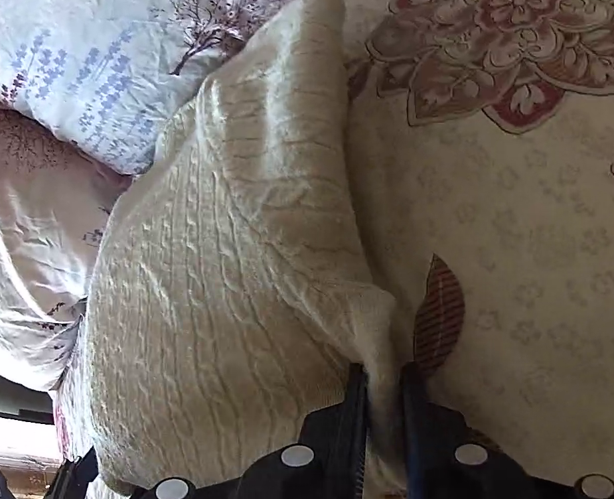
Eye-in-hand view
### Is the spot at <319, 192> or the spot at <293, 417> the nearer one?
the spot at <293, 417>

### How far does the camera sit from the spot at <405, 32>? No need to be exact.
roughly 7 inches

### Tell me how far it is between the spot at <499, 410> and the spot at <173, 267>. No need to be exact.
roughly 6 inches

